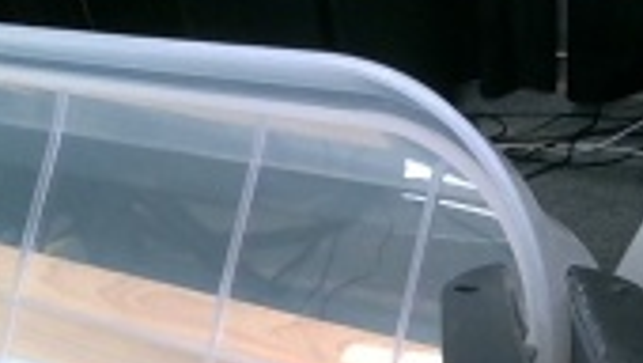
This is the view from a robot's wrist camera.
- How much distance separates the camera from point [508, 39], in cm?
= 203.1
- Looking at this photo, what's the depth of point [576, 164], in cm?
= 179.1
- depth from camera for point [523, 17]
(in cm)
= 198.0
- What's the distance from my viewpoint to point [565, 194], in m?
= 1.692
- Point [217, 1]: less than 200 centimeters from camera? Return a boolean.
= true
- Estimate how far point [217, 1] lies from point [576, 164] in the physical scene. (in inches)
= 32.5
